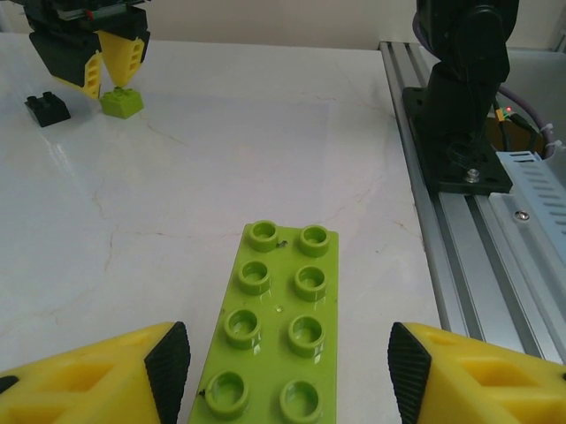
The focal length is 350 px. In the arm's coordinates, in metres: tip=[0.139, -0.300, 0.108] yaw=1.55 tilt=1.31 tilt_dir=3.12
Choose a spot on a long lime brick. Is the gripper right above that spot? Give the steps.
Long lime brick: at (277, 340)
Spot straight below the gripper: (289, 340)
Error right in the picture ≈ -0.003 m
Error up in the picture ≈ -0.003 m
Picture right, in the arm's axes = (cos(yaw), sin(yaw)) = (cos(1.55), sin(1.55)) = (0.021, 1.000)
Picture up, in the arm's axes = (-sin(yaw), cos(yaw)) = (-1.000, 0.021)
Move = error right × picture right + error up × picture up = -0.003 × (0.021, 1.000) + (-0.003) × (-1.000, 0.021) = (0.003, -0.003) m
Goal = tip + move = (0.139, -0.300) + (0.003, -0.003) = (0.142, -0.303) m
Length of the move = √(0.003² + (-0.003)²) = 0.004 m
Lined up (within 0.02 m)? 0.004 < 0.02, so yes
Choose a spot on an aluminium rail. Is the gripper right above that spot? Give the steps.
Aluminium rail: at (495, 265)
Spot straight below the gripper: (289, 340)
Error right in the picture ≈ 0.144 m
Error up in the picture ≈ 0.111 m
Picture right, in the arm's axes = (cos(yaw), sin(yaw)) = (cos(1.55), sin(1.55)) = (0.021, 1.000)
Picture up, in the arm's axes = (-sin(yaw), cos(yaw)) = (-1.000, 0.021)
Move = error right × picture right + error up × picture up = 0.144 × (0.021, 1.000) + 0.111 × (-1.000, 0.021) = (-0.108, 0.146) m
Goal = tip + move = (0.139, -0.300) + (-0.108, 0.146) = (0.031, -0.154) m
Length of the move = √((-0.108)² + 0.146²) = 0.182 m
Lined up (within 0.02 m)? 0.182 ≥ 0.02, so no
